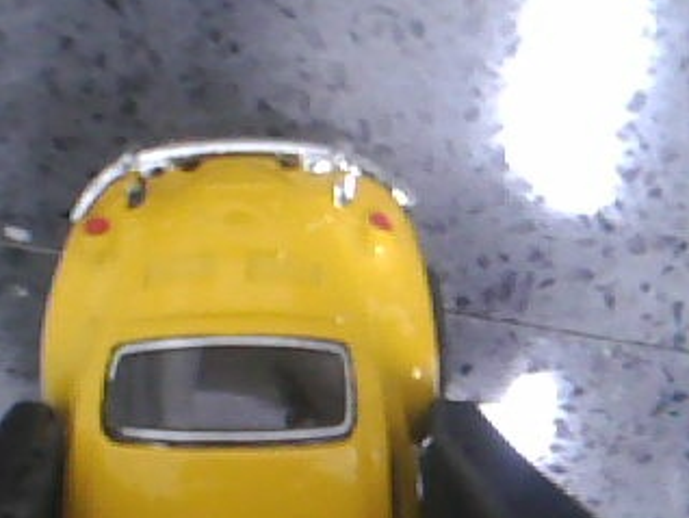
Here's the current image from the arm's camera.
Q: What's the depth to pixel (625, 9)? No need to be exact. Tell me briefly.
A: Roughly 13 cm.
Q: Tell me: the yellow beetle at (237, 514) or pixel (544, 141), which is nearer the camera? Tell me briefly.
A: It's the yellow beetle at (237, 514).
Q: closest to cam between pixel (53, 341) and pixel (666, 154)? Tell me briefly.
A: Pixel (53, 341) is nearer the lens.
Q: Compared to pixel (96, 256), how much farther from the lens is pixel (581, 330)? No need to be exact. Tell me briefly.
A: Pixel (581, 330) is farther by 3 cm.
Q: Let me know the depth of pixel (161, 68). No need to be exact. Tell me briefly.
A: Somewhere near 13 cm.
